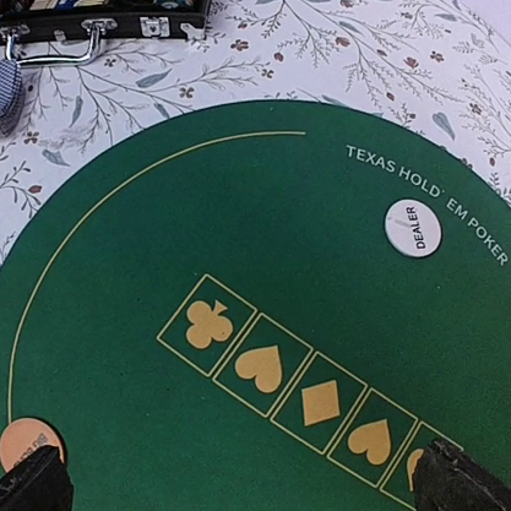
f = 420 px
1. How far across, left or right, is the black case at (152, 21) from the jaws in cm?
left by 7.7
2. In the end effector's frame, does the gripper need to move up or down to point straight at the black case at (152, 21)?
up
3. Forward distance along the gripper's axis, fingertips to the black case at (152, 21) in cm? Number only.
33.3
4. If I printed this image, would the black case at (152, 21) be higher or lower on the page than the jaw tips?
higher
